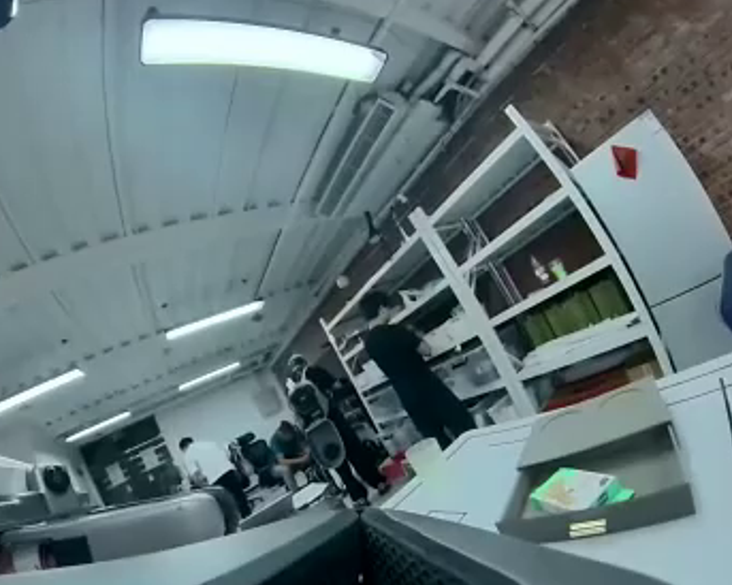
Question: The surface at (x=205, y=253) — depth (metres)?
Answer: It's about 2.976 metres away.

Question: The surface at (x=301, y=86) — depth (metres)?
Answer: It's about 1.978 metres away.

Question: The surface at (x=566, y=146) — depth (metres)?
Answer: It's about 1.955 metres away.

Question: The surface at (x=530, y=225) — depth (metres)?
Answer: It's about 1.828 metres away.

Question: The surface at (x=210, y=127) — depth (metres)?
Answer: It's about 1.868 metres away.

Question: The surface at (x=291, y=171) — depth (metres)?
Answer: It's about 2.681 metres away.

